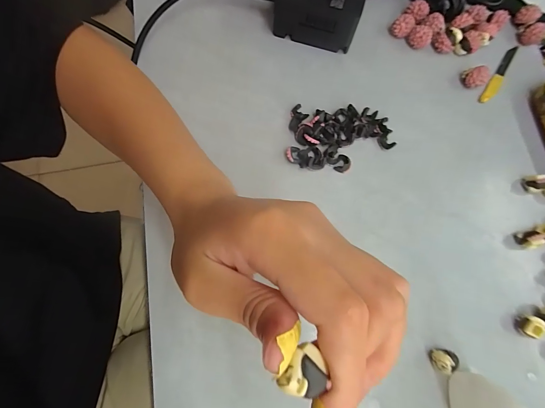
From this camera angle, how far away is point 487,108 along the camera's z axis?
277 millimetres

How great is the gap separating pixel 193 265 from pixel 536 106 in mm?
340

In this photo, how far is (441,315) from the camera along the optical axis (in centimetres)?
23.4

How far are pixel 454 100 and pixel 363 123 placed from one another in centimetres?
9.7

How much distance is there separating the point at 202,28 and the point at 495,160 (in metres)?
0.30

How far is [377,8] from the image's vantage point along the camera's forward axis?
0.30 metres

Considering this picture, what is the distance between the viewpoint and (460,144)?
264mm

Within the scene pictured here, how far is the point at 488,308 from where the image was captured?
0.24 metres

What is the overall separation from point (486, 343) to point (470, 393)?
0.05 metres

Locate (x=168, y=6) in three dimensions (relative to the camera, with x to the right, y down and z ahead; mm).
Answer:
(-97, -184, 271)

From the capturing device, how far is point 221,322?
8.89 inches

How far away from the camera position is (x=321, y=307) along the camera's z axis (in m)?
0.09

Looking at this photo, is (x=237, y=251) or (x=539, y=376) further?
(x=539, y=376)

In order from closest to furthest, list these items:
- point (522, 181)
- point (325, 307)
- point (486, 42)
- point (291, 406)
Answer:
point (325, 307)
point (291, 406)
point (522, 181)
point (486, 42)

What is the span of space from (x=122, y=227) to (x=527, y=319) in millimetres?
406

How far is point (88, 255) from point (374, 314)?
0.30m

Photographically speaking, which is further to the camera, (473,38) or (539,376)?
(473,38)

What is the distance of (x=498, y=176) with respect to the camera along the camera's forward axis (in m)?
0.26

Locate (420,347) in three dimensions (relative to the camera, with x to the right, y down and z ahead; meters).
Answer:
(0.114, 0.110, 0.224)

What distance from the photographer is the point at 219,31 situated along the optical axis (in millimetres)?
292

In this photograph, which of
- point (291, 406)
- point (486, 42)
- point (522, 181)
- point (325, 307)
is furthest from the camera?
point (486, 42)

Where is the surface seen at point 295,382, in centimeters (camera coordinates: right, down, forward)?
(0.7, 5.2, 8.5)

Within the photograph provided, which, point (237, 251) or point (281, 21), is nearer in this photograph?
point (237, 251)
